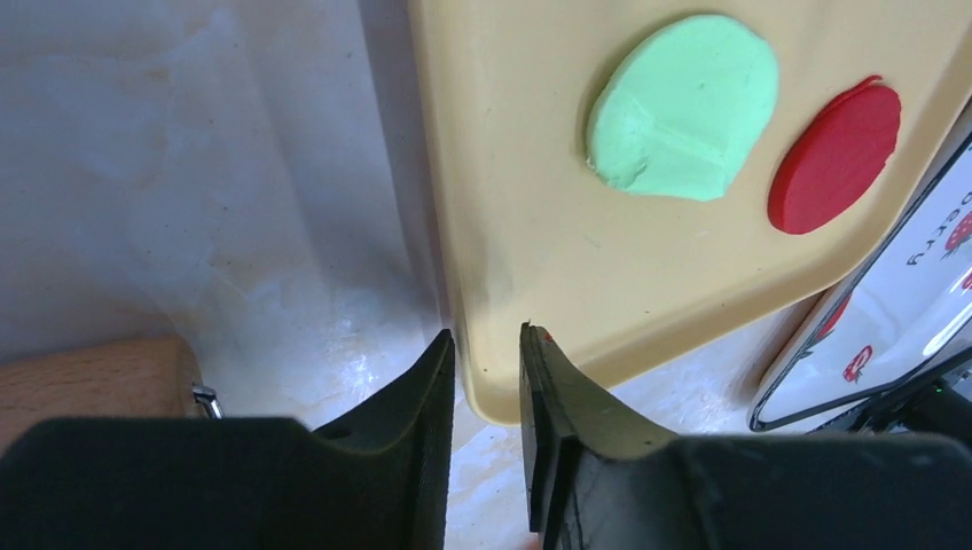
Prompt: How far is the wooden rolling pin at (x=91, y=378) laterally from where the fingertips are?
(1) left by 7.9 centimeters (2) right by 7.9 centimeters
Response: (1)

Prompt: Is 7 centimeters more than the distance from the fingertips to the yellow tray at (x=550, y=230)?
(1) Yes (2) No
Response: (1)

